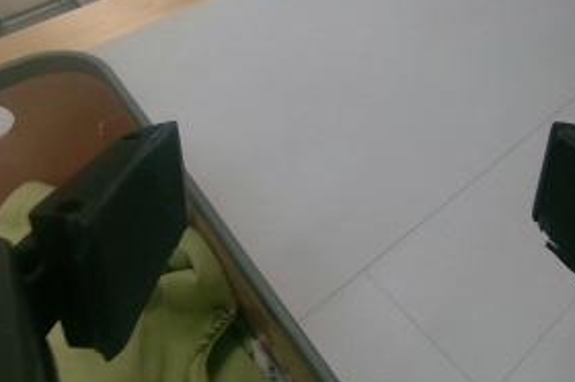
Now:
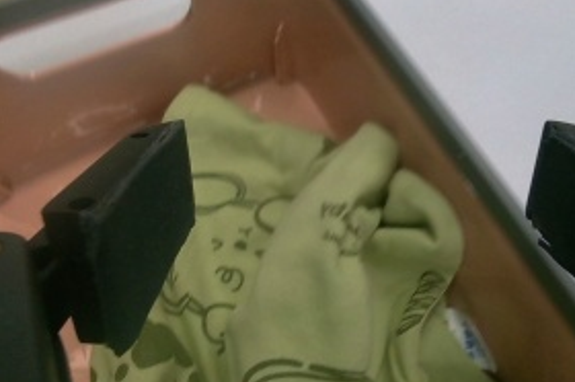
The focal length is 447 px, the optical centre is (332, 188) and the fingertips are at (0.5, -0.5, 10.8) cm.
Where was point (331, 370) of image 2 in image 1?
out of view
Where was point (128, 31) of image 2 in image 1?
out of view
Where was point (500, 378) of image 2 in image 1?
out of view
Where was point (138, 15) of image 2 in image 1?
out of view
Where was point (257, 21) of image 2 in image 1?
[79, 121]
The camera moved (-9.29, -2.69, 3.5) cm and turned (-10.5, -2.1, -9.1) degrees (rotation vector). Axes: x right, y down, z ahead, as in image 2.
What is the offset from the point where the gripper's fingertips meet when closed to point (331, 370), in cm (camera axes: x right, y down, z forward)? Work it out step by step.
Same point in image 1: out of view, so can't triangulate
Estimated depth ≈ 14.6 cm
Right of the camera = (x - centre x) · depth / focal length = (331 - 332) · 14.6 / 447 = 0.0 cm
Down from the camera = (y - centre y) · depth / focal length = (370 - 188) · 14.6 / 447 = 5.9 cm
Offset = (right, down, depth) - fingertips = (0.0, 5.9, 14.6) - (0.5, -0.5, 10.8) = (-0.5, 6.4, 3.8) cm
Between the fingers? no
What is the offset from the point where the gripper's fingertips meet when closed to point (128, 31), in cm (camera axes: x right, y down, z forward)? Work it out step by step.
Same point in image 1: out of view, so can't triangulate
Estimated depth ≈ 20.7 cm
Right of the camera = (x - centre x) · depth / focal length = (128 - 332) · 20.7 / 447 = -9.4 cm
Down from the camera = (y - centre y) · depth / focal length = (31 - 188) · 20.7 / 447 = -7.3 cm
Offset = (right, down, depth) - fingertips = (-9.4, -7.3, 20.7) - (0.5, -0.5, 10.8) = (-9.9, -6.8, 9.9) cm
Between the fingers? no
